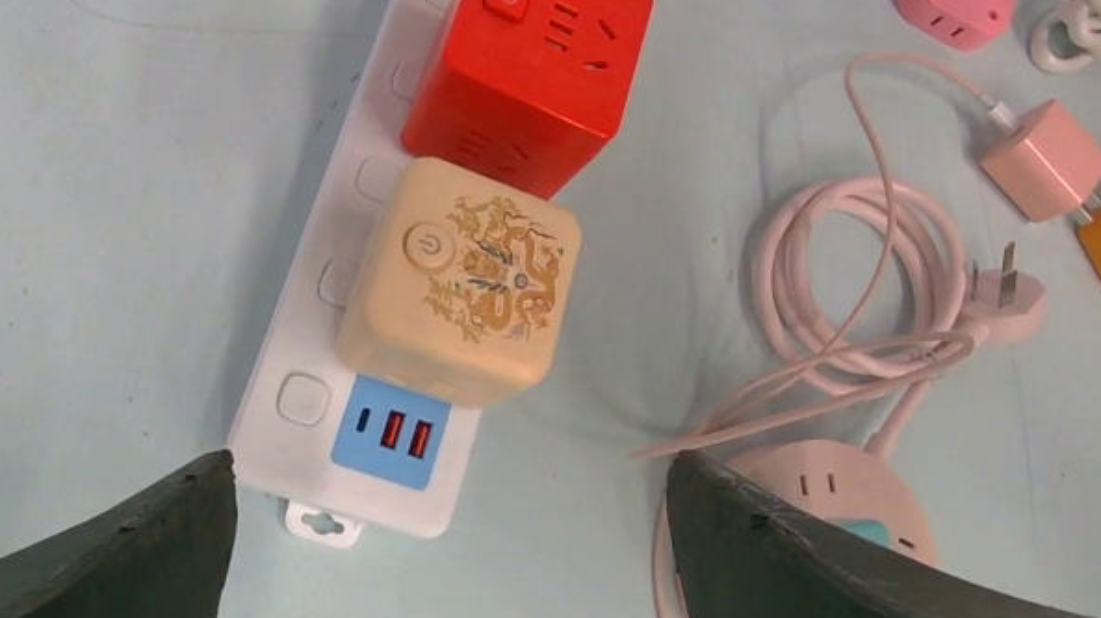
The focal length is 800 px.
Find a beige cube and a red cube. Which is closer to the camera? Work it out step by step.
Beige cube: at (450, 327), depth ≈ 21.8 cm
Red cube: at (515, 114), depth ≈ 24.4 cm
Compare the depths: 21.8 < 24.4
Closer to the camera: beige cube
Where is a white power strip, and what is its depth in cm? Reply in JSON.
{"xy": [292, 433], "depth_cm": 26.0}
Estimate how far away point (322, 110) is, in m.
0.316
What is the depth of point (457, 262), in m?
0.222
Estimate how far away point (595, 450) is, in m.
0.318
